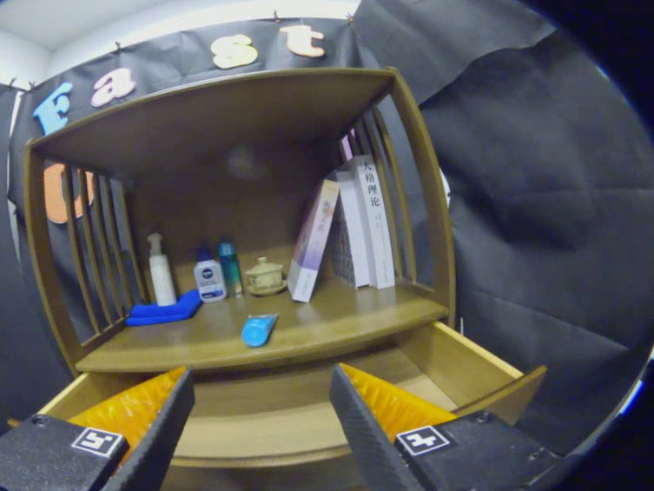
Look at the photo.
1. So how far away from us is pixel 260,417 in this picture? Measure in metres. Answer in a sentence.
Measured from the camera, pixel 260,417 is 0.291 m away.
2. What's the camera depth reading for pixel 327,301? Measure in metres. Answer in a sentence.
The depth at pixel 327,301 is 0.477 m.
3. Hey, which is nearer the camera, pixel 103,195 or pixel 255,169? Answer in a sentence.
The nearer to the camera, of pixel 103,195 and pixel 255,169, is pixel 103,195.
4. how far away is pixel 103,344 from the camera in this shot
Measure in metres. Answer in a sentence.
The photo places pixel 103,344 at a depth of 0.322 m.
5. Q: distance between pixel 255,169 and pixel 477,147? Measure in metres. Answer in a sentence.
The estimated distance from pixel 477,147 to pixel 255,169 is 0.731 m.
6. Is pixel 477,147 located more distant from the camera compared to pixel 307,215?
yes
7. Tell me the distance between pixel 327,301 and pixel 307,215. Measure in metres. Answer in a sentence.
The estimated distance from pixel 307,215 to pixel 327,301 is 0.218 m.
